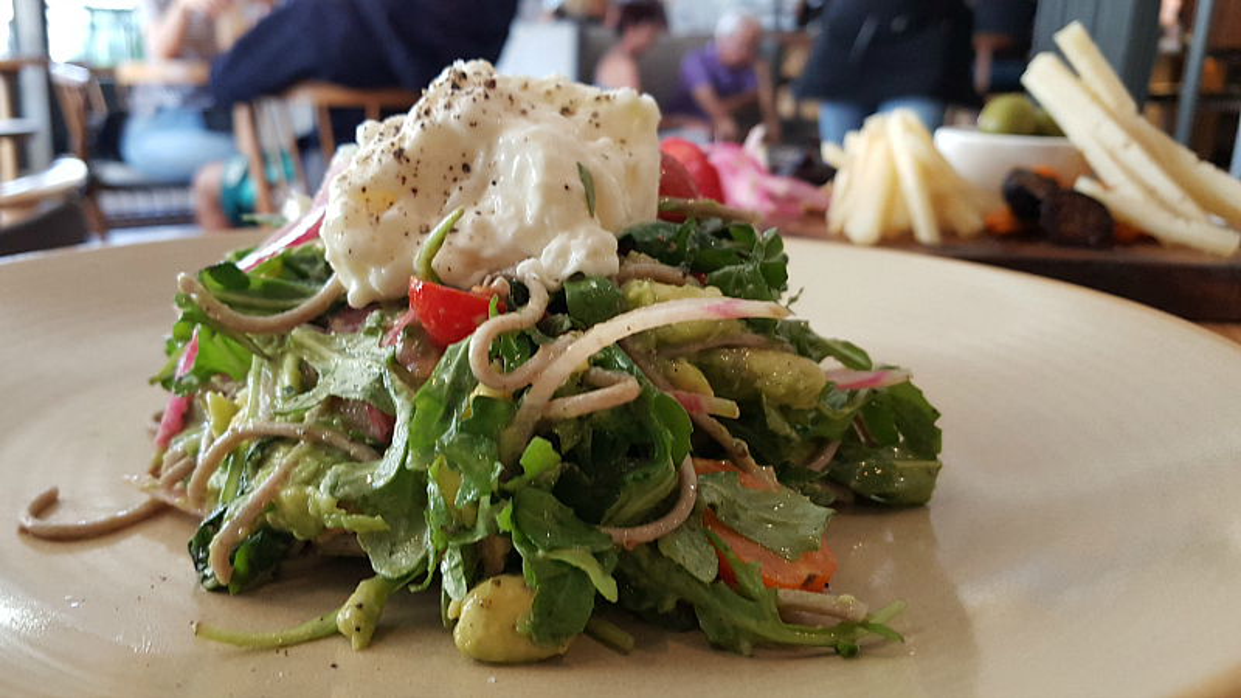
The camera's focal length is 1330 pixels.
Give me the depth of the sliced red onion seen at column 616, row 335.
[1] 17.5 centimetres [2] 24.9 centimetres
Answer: 2
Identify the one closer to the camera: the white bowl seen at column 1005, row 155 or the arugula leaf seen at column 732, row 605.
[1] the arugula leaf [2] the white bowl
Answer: 1
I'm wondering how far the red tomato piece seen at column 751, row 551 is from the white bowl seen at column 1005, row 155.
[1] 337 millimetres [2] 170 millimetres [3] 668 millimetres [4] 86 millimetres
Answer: 1
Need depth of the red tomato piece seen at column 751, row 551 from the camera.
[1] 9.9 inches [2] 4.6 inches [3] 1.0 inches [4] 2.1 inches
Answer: 1
